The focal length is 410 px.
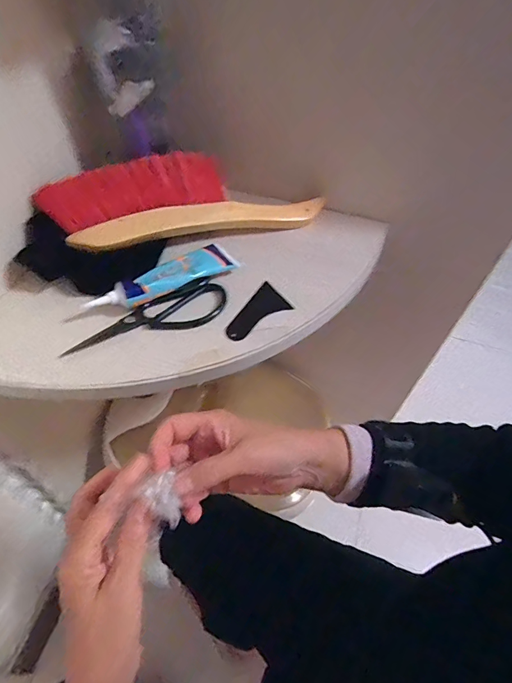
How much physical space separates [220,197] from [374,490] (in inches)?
16.05

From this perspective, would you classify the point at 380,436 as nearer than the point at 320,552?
Yes

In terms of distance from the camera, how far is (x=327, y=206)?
610 millimetres

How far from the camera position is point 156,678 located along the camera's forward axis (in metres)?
0.525

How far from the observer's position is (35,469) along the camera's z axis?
0.655 meters

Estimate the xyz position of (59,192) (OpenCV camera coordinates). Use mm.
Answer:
(-225, -170, 470)

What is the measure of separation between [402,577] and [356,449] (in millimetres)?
320

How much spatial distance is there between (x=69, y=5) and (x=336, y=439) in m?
0.514

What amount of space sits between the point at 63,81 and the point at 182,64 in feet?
0.499

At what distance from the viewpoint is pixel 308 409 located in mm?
920

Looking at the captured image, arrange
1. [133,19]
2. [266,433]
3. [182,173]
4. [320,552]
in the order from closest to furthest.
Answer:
[266,433] < [133,19] < [182,173] < [320,552]

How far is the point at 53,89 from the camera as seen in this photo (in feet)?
1.570

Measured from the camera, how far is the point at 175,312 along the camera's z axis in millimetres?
474

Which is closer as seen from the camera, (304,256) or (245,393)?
(304,256)

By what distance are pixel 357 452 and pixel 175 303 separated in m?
0.268

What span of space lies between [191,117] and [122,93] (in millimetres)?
123

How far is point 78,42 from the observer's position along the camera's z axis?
45.4cm

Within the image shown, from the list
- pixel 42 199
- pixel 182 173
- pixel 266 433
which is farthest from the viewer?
pixel 182 173

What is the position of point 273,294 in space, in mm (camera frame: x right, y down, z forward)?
(22, -59, 515)

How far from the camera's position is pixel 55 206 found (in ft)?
1.557

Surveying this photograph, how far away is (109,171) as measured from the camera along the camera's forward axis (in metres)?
0.499

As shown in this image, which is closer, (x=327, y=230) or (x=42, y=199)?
(x=42, y=199)

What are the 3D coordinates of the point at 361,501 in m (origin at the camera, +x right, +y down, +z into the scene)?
(0.093, 0.142, 0.364)
